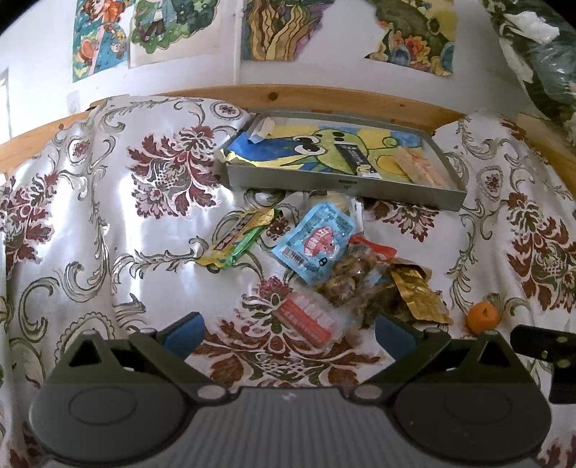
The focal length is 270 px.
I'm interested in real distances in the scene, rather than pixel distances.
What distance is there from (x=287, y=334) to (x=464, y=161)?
430mm

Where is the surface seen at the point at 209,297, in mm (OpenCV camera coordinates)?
(-82, 49, 260)

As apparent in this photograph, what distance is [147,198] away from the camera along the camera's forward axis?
0.315 meters

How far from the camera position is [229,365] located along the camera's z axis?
0.167 metres

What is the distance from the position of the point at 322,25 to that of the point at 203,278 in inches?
23.69

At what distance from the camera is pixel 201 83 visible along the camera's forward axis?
537 millimetres

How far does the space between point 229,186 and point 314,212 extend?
0.491 ft

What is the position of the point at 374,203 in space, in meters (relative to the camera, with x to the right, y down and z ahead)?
(0.117, -0.065, 0.357)

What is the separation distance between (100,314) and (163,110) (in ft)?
1.156

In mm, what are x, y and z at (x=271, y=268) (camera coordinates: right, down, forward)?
(-20, 20, 288)

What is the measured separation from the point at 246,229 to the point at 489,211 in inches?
14.50

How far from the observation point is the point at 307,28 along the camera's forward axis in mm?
460

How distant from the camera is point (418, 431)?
1.62 inches

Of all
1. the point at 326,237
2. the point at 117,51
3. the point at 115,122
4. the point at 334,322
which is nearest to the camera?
the point at 334,322

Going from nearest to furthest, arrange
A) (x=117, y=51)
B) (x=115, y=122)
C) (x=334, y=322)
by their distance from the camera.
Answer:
(x=334, y=322)
(x=115, y=122)
(x=117, y=51)

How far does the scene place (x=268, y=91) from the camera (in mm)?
499

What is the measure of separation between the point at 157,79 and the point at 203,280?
1.924ft

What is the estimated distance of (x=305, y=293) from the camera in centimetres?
26.7

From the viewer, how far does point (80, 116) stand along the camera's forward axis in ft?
1.357

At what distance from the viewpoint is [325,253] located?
0.294m

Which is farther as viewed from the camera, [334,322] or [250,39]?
[250,39]

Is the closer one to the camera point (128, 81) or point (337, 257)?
point (337, 257)

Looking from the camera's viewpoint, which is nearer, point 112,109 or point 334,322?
point 334,322
